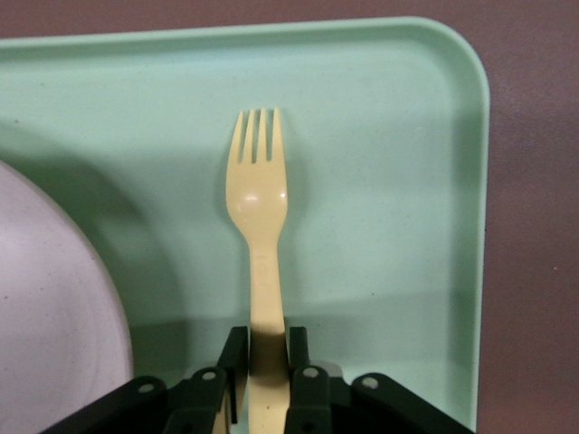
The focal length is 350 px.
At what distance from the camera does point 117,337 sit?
147 millimetres

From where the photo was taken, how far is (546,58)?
147mm

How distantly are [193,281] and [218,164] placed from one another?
55 millimetres

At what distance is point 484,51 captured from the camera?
0.146 m

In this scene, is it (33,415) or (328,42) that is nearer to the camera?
(328,42)

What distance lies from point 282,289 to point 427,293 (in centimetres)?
6.7

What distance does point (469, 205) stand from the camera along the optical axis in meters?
0.153

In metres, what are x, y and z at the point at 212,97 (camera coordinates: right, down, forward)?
(-0.033, -0.051, 0.146)

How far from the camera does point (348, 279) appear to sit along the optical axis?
0.528ft

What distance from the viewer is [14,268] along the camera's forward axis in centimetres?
15.6

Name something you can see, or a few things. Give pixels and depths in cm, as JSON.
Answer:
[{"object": "beige-pink plate", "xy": [45, 316], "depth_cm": 16.0}, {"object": "pale-yellow fork", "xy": [256, 199], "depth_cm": 13.9}, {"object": "light-green tray", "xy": [380, 136], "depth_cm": 15.0}]

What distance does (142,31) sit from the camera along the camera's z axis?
0.142 meters

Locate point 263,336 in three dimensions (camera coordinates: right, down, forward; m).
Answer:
(-0.011, 0.047, 0.139)

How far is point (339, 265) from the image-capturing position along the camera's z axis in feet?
0.524

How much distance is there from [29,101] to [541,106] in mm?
218

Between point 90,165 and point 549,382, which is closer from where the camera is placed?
point 90,165

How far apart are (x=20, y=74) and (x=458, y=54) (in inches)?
7.06
